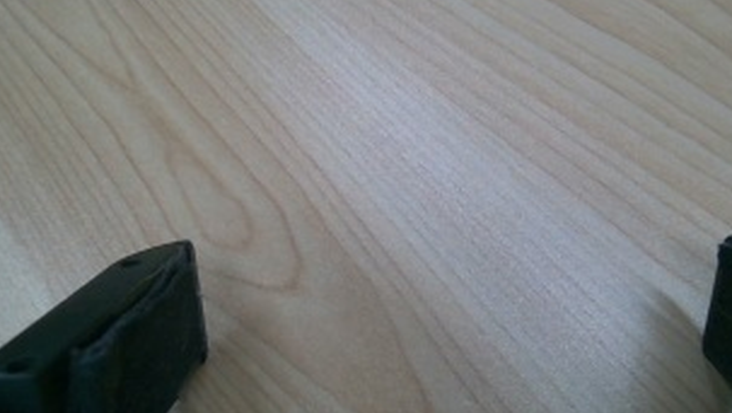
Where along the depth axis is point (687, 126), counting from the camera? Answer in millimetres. 114
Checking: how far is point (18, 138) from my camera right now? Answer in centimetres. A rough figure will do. 13
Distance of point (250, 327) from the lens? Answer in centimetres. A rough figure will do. 10
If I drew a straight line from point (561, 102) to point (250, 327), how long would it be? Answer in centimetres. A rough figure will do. 8
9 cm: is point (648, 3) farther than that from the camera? yes
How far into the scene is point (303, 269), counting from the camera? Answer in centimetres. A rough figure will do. 10
